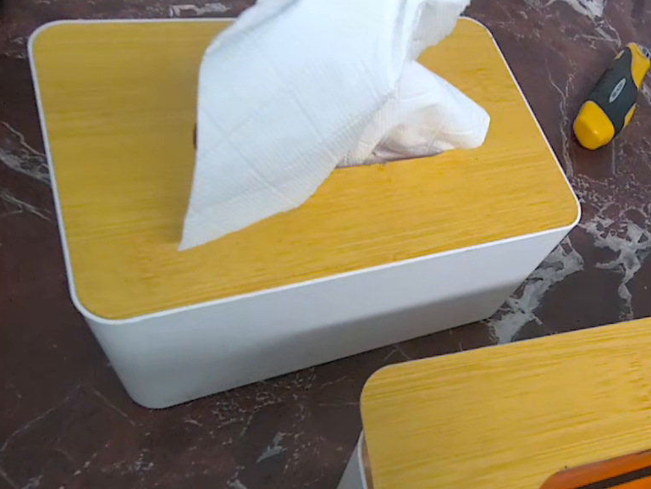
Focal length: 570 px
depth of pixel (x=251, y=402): 286 mm
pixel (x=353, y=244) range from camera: 227 mm
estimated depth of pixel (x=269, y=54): 169 mm
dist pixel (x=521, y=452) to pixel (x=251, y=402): 149 mm
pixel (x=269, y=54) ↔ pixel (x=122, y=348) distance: 112 mm
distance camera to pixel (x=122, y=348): 218 mm
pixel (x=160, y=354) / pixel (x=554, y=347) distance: 147 mm
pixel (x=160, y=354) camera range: 228 mm
